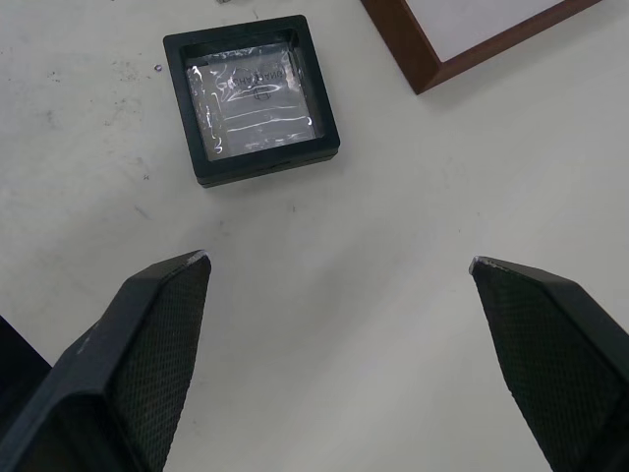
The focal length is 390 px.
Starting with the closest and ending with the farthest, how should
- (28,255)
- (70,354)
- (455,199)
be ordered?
1. (70,354)
2. (28,255)
3. (455,199)

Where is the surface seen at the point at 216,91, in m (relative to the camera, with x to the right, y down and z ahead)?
(-0.046, -0.067, 0.181)

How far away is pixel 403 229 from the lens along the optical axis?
19.4cm

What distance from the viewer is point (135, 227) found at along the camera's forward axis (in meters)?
0.173

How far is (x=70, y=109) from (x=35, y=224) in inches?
2.12

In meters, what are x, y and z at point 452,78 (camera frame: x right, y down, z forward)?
(0.076, -0.086, 0.210)

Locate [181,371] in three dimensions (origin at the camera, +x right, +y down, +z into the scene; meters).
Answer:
(-0.028, 0.028, 0.079)

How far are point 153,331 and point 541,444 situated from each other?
0.253 ft

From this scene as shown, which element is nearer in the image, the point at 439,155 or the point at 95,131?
the point at 95,131

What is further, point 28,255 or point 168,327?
point 28,255

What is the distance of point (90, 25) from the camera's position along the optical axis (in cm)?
17.6

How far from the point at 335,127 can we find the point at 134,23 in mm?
108

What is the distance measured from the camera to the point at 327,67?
197 millimetres

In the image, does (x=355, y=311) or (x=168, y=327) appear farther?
(x=355, y=311)

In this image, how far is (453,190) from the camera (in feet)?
0.659

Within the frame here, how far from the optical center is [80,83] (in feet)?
0.571

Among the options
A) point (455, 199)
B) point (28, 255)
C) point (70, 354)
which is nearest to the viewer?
point (70, 354)

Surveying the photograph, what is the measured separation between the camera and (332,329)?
0.183 metres

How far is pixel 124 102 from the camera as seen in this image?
0.581 feet

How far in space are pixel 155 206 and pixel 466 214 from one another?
0.154 meters

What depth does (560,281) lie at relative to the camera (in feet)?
0.250

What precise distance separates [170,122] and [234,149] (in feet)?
0.109
